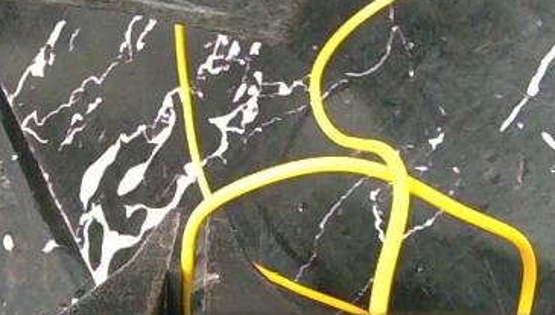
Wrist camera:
**Question:** So how far away from us is the surface at (x=347, y=286) in this picture? [millimetres] A rough figure will do. Tell me briefly.
**Answer:** The camera is 171 millimeters from the surface at (x=347, y=286).

**Question:** Looking at this photo, what's the depth of the surface at (x=14, y=90)? [millimetres] A rough figure will do. Tell me briefly.
**Answer:** The camera is 272 millimeters from the surface at (x=14, y=90).

**Question:** How much distance separates the camera from the surface at (x=513, y=50)? [millimetres] A rough figure will do. Tell me briefly.
**Answer:** Roughly 156 millimeters from the viewpoint.

